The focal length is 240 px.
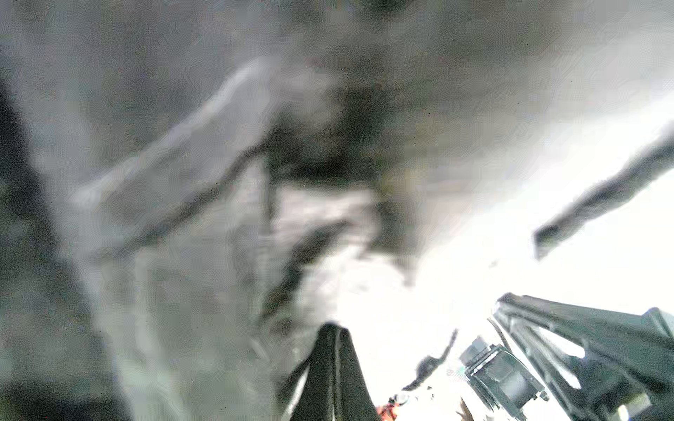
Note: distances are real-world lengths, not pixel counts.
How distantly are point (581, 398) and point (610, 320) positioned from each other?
4.9cm

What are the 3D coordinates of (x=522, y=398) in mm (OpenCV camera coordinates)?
(287, 274, 359)

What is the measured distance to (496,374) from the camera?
0.387 m

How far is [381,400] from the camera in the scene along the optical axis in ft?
0.482

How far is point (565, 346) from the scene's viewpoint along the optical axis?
0.154 meters

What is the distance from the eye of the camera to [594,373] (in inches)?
5.65

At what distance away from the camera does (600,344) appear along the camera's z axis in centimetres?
13.7

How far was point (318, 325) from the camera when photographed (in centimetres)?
9.1

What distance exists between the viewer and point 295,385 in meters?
0.095

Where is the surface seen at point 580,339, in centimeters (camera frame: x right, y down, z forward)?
(15.0, 7.6, 14.3)

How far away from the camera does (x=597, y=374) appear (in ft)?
0.468

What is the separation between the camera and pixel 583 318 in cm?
15.0

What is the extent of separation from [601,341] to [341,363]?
168 millimetres

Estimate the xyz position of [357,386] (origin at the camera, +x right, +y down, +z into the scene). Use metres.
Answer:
(0.006, 0.047, 0.065)
